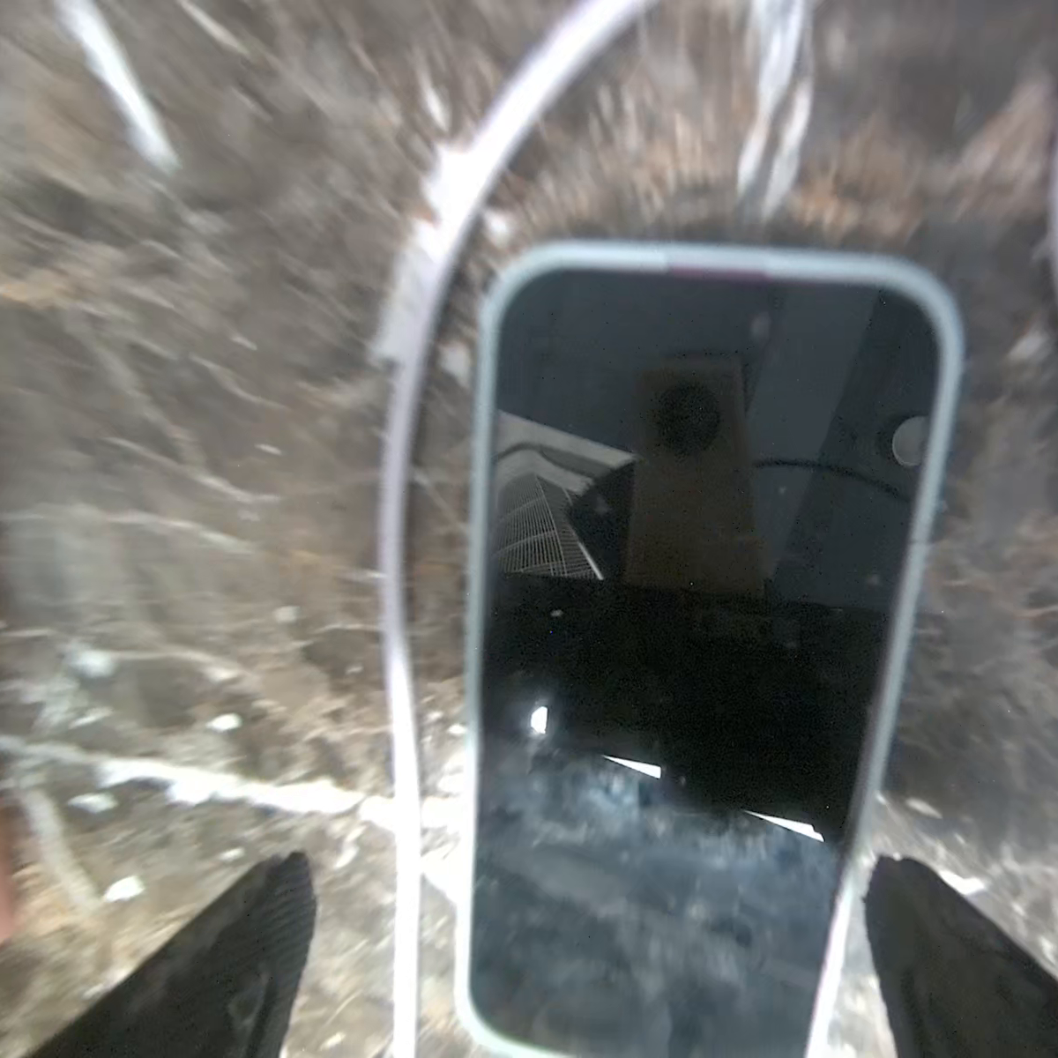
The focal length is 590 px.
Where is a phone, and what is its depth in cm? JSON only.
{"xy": [716, 394], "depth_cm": 10.3}
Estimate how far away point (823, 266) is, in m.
0.10
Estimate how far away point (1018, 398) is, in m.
0.10
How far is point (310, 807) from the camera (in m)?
0.14
